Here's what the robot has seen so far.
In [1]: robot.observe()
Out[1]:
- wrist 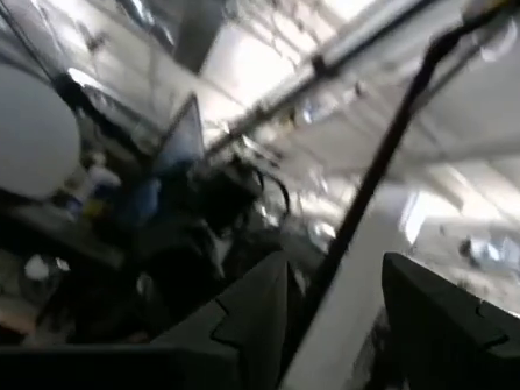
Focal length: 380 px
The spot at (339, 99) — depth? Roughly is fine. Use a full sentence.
Seen from the camera, the spot at (339, 99) lies at a depth of 3.1 m.
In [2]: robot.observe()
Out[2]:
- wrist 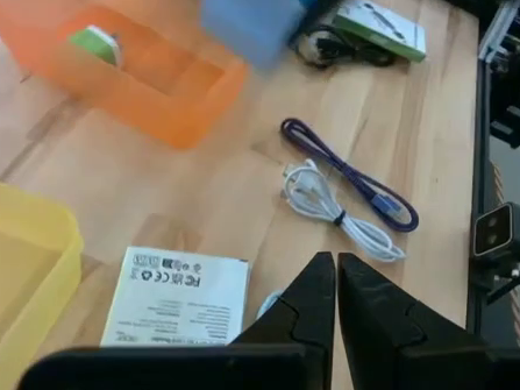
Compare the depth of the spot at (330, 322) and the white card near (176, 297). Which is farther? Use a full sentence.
Between the spot at (330, 322) and the white card near (176, 297), the greater distance from the camera belongs to the white card near (176, 297).
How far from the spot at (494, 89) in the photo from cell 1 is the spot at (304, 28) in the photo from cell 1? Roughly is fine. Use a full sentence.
The distance of the spot at (304, 28) in the photo from cell 1 from the spot at (494, 89) in the photo from cell 1 is about 1.3 m.
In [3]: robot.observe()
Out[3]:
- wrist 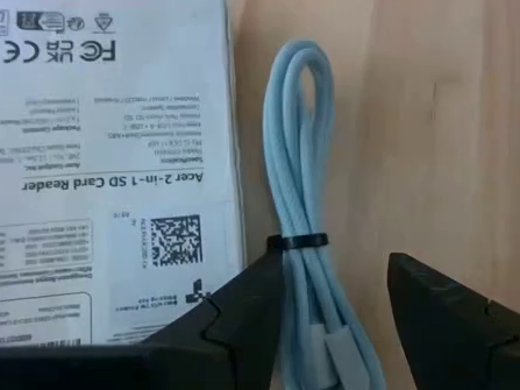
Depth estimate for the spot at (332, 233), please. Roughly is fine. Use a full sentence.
The distance from the camera to the spot at (332, 233) is 0.1 m.
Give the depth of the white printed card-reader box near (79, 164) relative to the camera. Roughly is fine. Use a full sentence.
As far as I can tell, the white printed card-reader box near (79, 164) is 0.1 m from the camera.
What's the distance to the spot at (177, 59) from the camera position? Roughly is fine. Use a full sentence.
The distance from the camera to the spot at (177, 59) is 0.1 m.
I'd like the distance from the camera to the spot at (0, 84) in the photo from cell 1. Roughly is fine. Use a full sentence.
Along the camera's viewing axis, the spot at (0, 84) in the photo from cell 1 is 0.5 m out.
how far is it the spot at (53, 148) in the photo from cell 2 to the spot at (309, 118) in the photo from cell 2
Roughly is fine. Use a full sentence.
The real-world distance between the spot at (53, 148) in the photo from cell 2 and the spot at (309, 118) in the photo from cell 2 is approximately 0.2 m.
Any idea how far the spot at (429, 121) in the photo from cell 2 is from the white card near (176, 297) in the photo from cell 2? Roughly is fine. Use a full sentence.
From the spot at (429, 121) in the photo from cell 2 to the white card near (176, 297) in the photo from cell 2 it is 0.3 m.
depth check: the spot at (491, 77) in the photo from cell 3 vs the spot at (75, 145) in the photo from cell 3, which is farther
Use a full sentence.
Ranking the spot at (491, 77) in the photo from cell 3 and the spot at (75, 145) in the photo from cell 3 by depth, the farther comes out as the spot at (491, 77) in the photo from cell 3.
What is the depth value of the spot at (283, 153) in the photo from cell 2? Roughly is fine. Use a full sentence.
The distance from the camera to the spot at (283, 153) in the photo from cell 2 is 0.3 m.
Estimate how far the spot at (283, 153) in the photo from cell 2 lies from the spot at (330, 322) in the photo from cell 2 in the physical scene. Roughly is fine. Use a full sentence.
The distance of the spot at (330, 322) in the photo from cell 2 from the spot at (283, 153) in the photo from cell 2 is about 0.3 m.
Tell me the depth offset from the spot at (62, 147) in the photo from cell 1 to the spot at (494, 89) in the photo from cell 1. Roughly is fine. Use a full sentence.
The distance from the camera to the spot at (494, 89) in the photo from cell 1 exceeds that to the spot at (62, 147) in the photo from cell 1 by 1.7 m.
